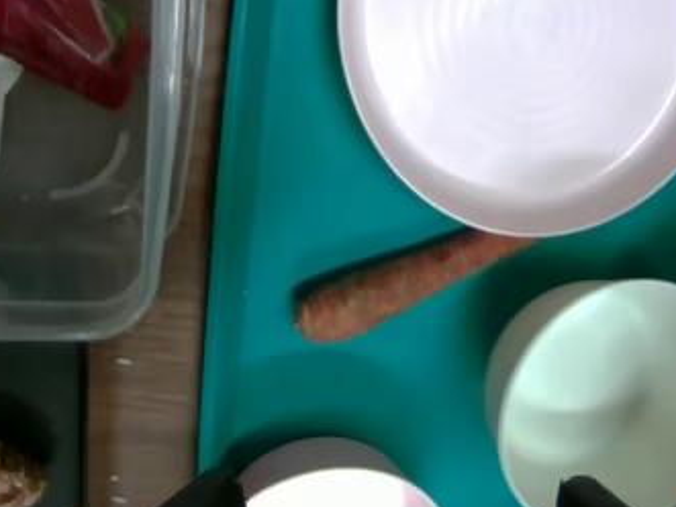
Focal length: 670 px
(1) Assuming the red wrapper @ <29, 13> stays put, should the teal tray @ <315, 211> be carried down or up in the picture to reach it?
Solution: up
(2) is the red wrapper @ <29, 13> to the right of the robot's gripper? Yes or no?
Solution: no
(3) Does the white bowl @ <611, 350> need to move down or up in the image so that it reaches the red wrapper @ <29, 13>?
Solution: up
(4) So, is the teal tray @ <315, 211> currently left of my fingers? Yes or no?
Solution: yes
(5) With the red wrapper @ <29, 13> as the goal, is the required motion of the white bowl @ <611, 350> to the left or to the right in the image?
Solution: left
